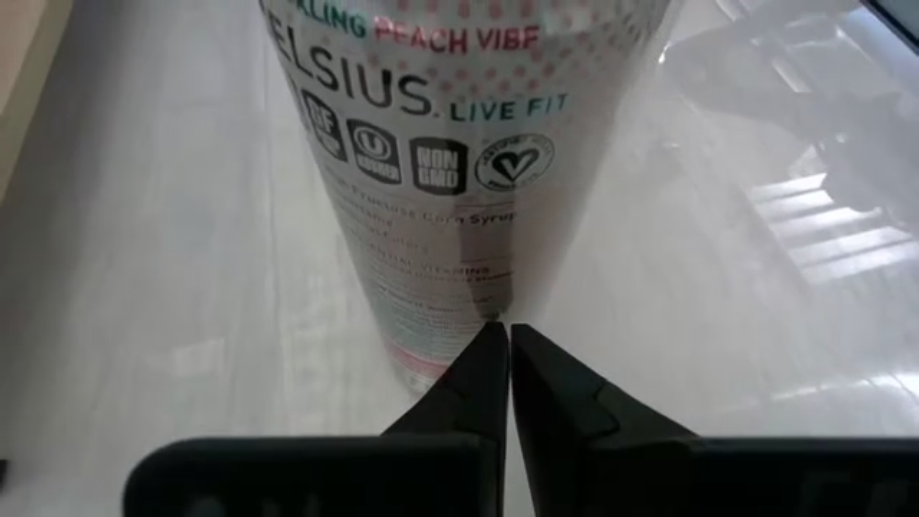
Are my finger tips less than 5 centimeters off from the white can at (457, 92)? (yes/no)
No
